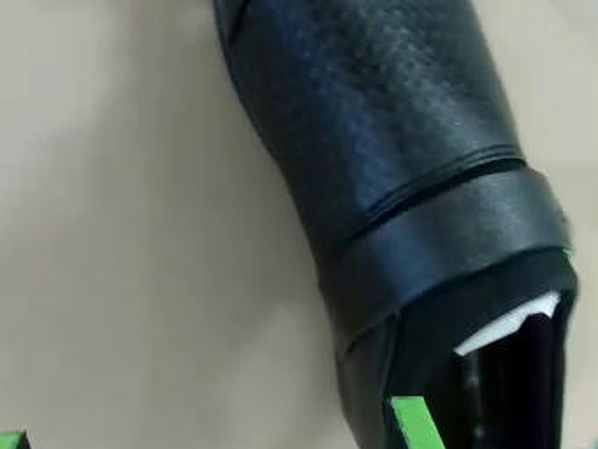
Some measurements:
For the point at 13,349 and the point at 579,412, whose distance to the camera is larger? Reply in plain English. The point at 579,412 sits farther back.
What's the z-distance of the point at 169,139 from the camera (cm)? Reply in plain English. The depth is 21.6 cm.
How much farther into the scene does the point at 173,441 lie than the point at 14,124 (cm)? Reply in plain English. Just about 5.1 cm.
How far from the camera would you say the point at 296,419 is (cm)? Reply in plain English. Its depth is about 26.4 cm.
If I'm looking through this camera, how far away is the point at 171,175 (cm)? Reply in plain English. Maybe 21.9 cm.
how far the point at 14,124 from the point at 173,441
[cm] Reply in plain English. Roughly 14.1 cm in a straight line.
